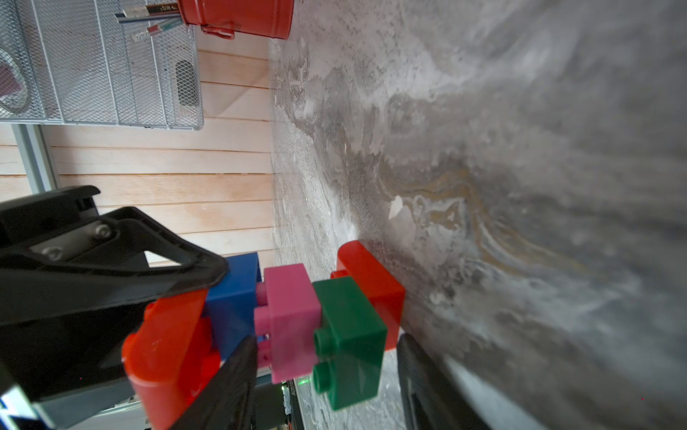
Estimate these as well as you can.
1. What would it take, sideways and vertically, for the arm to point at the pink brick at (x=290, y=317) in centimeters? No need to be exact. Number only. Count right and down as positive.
[-1, -2]
